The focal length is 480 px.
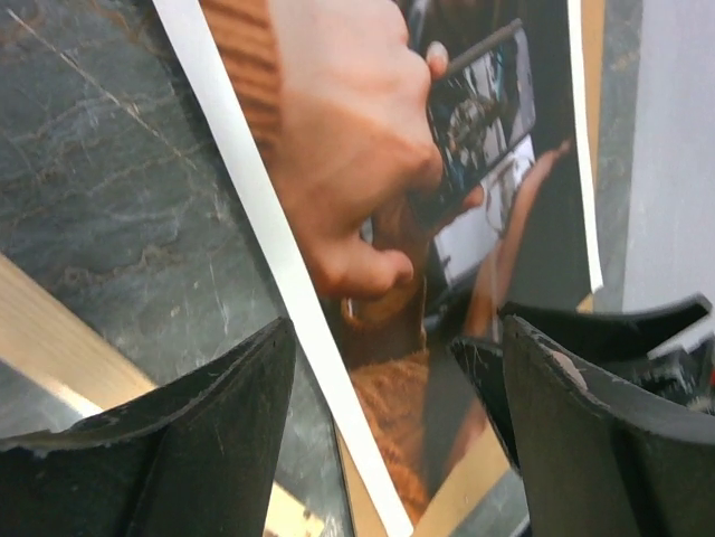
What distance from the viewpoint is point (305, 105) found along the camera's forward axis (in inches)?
7.73

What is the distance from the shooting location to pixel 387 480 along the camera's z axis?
27.3cm

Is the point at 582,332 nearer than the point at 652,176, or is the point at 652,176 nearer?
the point at 582,332

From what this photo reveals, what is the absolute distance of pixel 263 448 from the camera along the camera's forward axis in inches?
4.52

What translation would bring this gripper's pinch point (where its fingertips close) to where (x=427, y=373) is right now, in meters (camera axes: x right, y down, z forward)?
(0.029, 0.043, 0.135)

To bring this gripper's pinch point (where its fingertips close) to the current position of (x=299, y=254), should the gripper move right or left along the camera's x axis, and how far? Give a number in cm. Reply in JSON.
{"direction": "left", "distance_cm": 3.6}

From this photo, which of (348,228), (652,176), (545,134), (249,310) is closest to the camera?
(249,310)

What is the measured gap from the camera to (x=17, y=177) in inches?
5.62

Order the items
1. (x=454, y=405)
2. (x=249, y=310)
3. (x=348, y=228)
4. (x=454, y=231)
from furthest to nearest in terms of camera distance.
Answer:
1. (x=454, y=405)
2. (x=454, y=231)
3. (x=348, y=228)
4. (x=249, y=310)

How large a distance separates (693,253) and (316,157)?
1.528 ft

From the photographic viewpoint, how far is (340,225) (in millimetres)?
220

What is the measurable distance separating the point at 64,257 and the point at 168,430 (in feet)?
0.341

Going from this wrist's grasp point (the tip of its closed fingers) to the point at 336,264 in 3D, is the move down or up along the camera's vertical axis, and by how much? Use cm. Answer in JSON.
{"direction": "up", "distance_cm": 2.1}

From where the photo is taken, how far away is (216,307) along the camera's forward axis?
189 mm

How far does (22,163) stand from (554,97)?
314mm

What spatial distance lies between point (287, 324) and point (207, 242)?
58mm

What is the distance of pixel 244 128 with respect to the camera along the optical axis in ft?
0.591

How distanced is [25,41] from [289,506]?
0.184m

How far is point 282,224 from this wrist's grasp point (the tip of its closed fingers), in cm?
7.5

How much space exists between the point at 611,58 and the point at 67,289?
1.409 feet

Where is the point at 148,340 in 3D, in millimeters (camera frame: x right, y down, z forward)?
(-72, 25, 174)

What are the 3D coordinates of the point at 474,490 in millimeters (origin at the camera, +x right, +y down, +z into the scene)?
(86, 163, 346)

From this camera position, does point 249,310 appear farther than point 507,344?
Yes

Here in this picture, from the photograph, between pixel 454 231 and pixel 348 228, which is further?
pixel 454 231

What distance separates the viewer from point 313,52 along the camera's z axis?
194 millimetres

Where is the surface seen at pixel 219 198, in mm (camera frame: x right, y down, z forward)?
(-50, -26, 183)

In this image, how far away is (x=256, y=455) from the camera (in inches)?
4.32
